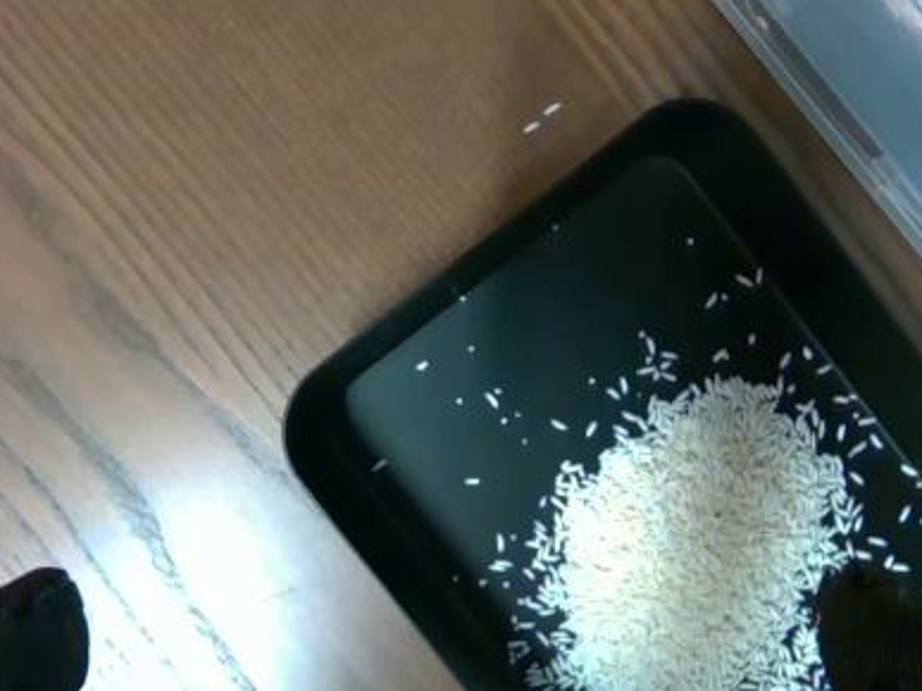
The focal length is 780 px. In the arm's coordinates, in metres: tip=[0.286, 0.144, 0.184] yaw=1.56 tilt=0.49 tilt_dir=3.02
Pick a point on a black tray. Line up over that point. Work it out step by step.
Black tray: at (682, 213)
Going straight down, the gripper lands at: (411, 442)
Offset right in the picture ≈ 0.100 m
Offset up in the picture ≈ 0.086 m
Picture right, in the arm's axes = (cos(yaw), sin(yaw)) = (cos(1.56), sin(1.56)) = (0.011, 1.000)
Picture up, in the arm's axes = (-sin(yaw), cos(yaw)) = (-1.000, 0.011)
Move = offset right * picture right + offset up * picture up = 0.100 * (0.011, 1.000) + 0.086 * (-1.000, 0.011) = (-0.085, 0.101) m
Goal = tip + move = (0.286, 0.144) + (-0.085, 0.101) = (0.201, 0.245) m
Length of the move = sqrt((-0.085)^2 + 0.101^2) = 0.132 m
Lined up before the move (within 0.02 m)? 0.132 >= 0.02, so no
